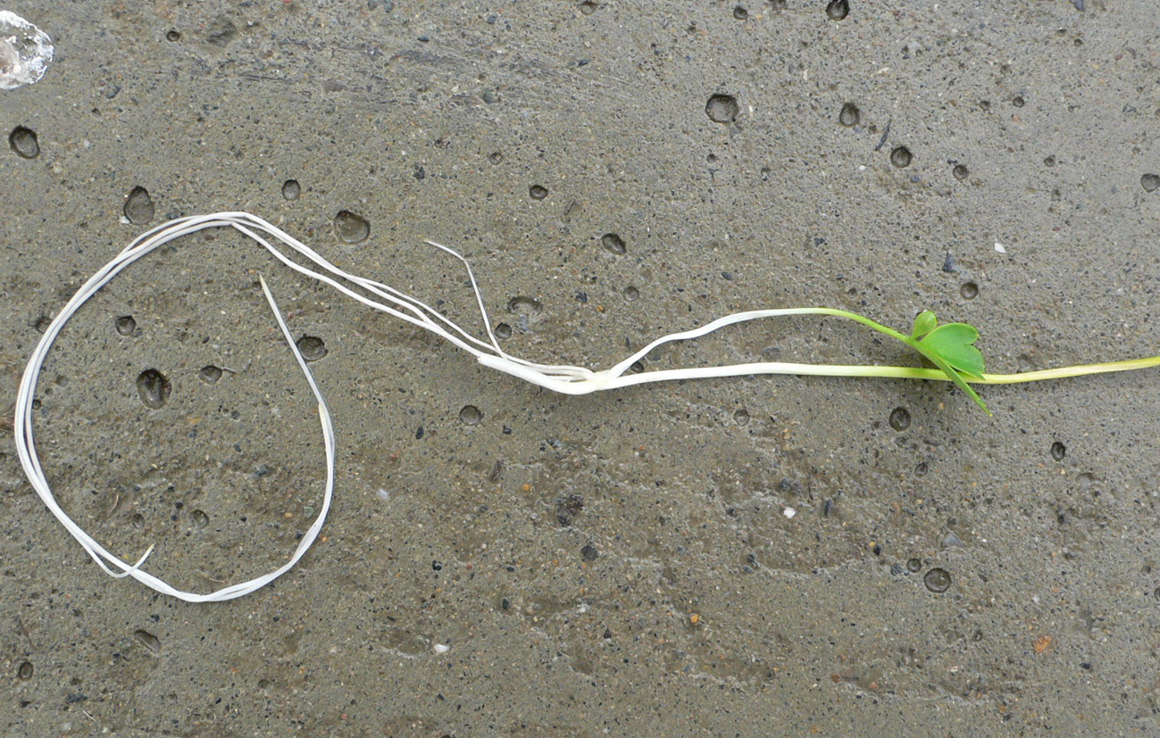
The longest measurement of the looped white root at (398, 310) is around 6.7 inches.
